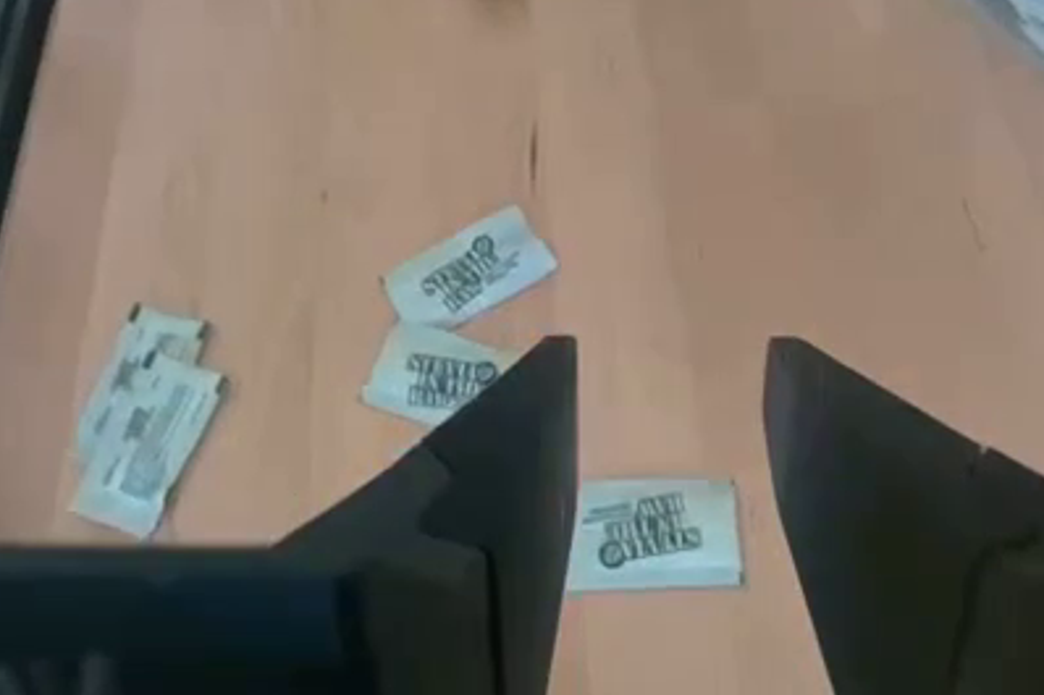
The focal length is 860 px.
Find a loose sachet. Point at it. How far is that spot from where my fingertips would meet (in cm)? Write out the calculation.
Where the fingertips would meet: at (656, 391), depth ≈ 10.9 cm
Loose sachet: at (657, 538), depth ≈ 28.5 cm
Ahead = object depth - fingertip depth = 28.5 - 10.9 = 17.6 cm
Right of the fingertips ≈ 1.7 cm
Down from the fingertips ≈ 7.9 cm
Straight-line distance = √(ahead² + right² + down²) = √(17.6² + 1.7² + 7.9²) = 19.4 cm
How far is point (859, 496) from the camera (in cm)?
7.7
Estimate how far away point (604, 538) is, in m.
0.287
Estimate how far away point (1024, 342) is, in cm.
30.5
